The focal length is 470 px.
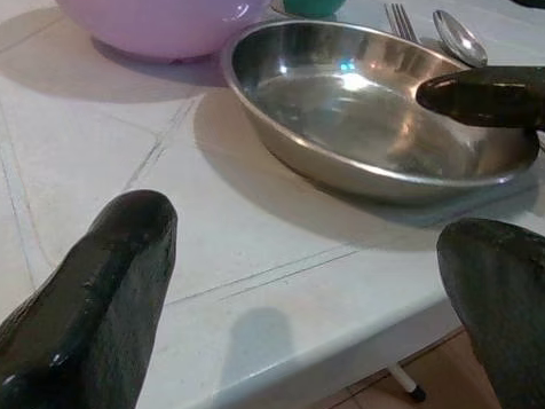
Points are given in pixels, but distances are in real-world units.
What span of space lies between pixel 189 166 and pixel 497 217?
14.6 cm

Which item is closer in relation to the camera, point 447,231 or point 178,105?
point 447,231

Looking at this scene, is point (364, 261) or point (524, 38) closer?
point (364, 261)

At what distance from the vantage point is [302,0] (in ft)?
1.153

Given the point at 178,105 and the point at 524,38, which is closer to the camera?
the point at 178,105

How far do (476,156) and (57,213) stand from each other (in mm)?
206

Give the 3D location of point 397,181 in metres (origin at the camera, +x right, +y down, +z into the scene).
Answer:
(0.050, -0.009, 0.186)

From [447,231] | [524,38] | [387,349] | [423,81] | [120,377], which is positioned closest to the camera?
[120,377]

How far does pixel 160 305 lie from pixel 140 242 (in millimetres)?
21

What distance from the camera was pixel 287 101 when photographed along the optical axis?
261 mm

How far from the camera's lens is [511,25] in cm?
49.3

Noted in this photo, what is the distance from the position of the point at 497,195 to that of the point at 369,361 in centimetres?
11.6

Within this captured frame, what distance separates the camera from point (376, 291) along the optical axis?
17.3cm

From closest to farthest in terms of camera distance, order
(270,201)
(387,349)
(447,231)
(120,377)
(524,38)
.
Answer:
(120,377), (447,231), (387,349), (270,201), (524,38)

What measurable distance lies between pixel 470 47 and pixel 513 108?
16.8 centimetres

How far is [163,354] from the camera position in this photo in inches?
5.50

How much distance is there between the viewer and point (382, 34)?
0.291 metres

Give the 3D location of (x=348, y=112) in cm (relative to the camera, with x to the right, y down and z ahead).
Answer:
(4.4, -5.3, 26.7)

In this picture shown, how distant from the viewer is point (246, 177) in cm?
21.2

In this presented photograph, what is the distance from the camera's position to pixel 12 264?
6.09 inches

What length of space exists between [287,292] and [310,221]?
40 mm

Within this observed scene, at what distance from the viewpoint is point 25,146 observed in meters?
0.202

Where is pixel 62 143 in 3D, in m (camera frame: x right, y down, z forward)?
(-0.093, -0.027, 0.207)
